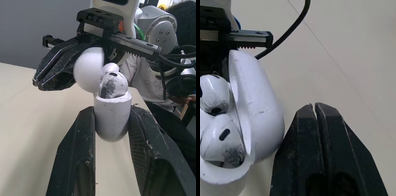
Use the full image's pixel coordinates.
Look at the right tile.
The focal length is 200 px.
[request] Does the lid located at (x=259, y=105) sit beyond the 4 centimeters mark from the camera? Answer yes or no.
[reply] yes
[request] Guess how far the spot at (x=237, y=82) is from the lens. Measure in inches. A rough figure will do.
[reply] 3 inches
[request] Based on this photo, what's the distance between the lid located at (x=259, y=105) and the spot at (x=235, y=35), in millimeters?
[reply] 89 millimeters
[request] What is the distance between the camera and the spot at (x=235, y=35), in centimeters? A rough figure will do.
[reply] 14 centimeters
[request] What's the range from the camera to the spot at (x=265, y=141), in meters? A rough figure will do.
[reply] 0.07 meters
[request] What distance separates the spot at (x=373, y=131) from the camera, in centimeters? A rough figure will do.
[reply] 29 centimeters
